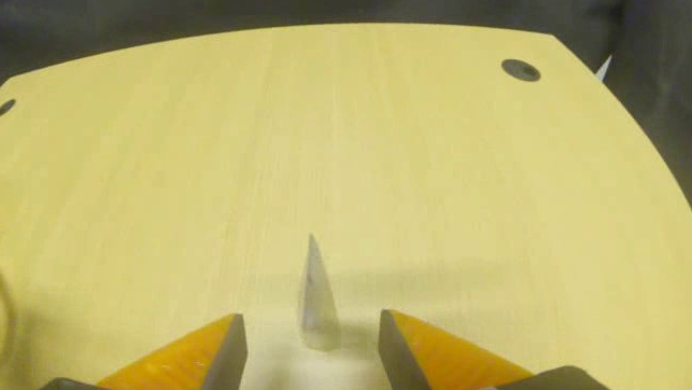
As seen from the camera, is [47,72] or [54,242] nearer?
[54,242]

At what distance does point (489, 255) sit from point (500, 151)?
0.379 feet

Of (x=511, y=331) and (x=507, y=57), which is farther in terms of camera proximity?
(x=507, y=57)

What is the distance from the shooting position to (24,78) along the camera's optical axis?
434 mm

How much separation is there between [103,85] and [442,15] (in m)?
0.608

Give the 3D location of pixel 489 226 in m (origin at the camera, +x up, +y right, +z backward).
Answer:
(-0.028, 0.107, -0.240)

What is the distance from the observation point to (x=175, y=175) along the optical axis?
276 millimetres

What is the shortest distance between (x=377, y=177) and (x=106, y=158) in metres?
0.271

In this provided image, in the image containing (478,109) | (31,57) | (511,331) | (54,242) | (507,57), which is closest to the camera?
(511,331)

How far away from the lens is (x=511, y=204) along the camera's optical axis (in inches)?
9.90

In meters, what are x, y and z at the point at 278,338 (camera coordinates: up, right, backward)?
(-0.102, -0.039, -0.194)

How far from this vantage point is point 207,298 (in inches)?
8.22

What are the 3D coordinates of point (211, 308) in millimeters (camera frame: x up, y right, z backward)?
(-87, -86, -204)

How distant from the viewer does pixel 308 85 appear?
350mm

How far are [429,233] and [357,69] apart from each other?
9.19 inches

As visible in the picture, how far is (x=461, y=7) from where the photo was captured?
54.8 cm

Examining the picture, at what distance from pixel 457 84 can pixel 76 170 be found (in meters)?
0.425

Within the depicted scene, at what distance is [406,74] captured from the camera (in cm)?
35.9

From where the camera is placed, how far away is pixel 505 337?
0.188 metres

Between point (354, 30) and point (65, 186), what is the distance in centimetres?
42.6

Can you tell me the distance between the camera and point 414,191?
26.2 centimetres

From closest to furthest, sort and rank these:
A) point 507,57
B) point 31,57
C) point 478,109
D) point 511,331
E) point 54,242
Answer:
point 511,331, point 54,242, point 478,109, point 507,57, point 31,57

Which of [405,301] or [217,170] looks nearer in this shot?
[405,301]
